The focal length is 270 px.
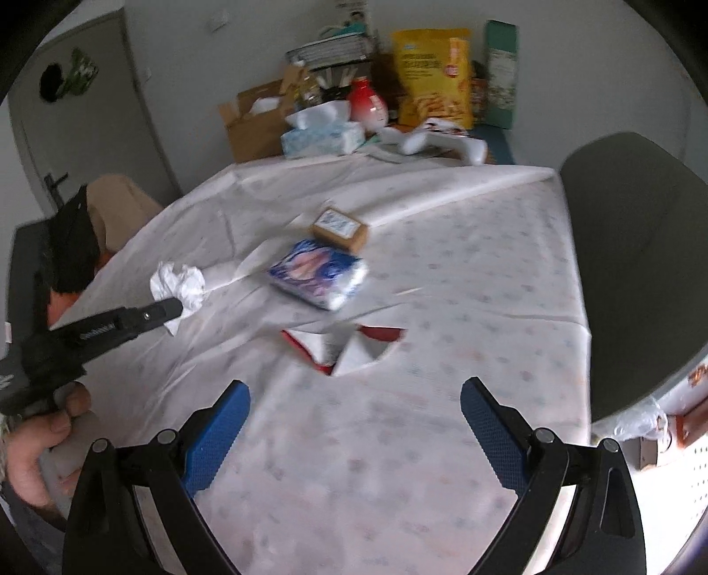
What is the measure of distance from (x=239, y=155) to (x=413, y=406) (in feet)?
2.092

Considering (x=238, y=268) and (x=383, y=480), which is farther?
(x=238, y=268)

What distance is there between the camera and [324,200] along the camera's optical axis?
1.013 feet

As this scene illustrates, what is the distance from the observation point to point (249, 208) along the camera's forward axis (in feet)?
1.171

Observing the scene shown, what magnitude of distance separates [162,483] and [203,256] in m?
0.306

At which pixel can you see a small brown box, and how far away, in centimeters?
[340,228], 23.5 centimeters

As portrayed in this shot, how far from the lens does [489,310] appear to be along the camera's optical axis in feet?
0.638

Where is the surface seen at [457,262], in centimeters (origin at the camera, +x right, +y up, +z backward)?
(9.4, 3.7, -23.3)

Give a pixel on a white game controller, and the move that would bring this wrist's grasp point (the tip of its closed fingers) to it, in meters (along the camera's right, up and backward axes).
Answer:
(436, 141), offset (0.138, 0.310, -0.260)

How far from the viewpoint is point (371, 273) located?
0.778 feet

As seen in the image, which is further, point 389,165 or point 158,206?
point 158,206

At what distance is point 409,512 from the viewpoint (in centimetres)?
11.4

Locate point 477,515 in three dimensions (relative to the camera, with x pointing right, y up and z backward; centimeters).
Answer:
(6.8, -11.8, -10.5)

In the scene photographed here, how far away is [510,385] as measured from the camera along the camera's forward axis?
15.3cm

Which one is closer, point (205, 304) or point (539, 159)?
point (205, 304)

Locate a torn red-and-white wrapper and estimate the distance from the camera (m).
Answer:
[343, 347], 0.191 m

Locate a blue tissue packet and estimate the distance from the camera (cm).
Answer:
(321,274), 21.9 cm

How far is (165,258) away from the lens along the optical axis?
316 mm

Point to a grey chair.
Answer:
[632,274]

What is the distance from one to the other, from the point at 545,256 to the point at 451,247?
0.105m

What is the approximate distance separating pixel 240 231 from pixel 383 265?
19.6 centimetres

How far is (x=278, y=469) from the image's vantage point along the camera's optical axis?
0.457 ft
